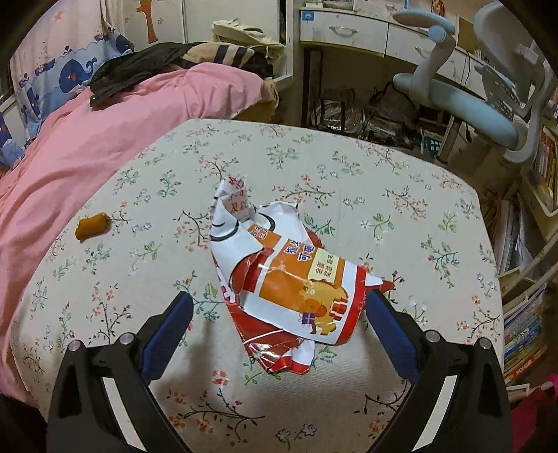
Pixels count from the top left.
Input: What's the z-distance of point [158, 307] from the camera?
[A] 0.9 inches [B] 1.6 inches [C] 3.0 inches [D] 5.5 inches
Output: [D]
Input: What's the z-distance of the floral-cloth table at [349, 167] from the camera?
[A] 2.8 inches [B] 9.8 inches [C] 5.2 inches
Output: [B]
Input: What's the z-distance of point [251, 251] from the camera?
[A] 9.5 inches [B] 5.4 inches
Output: [B]
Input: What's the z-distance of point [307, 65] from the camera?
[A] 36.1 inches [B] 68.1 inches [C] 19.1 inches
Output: [A]
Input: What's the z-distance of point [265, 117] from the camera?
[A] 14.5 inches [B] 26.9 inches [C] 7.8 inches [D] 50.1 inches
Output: [B]
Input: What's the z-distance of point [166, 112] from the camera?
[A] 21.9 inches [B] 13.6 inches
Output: [B]
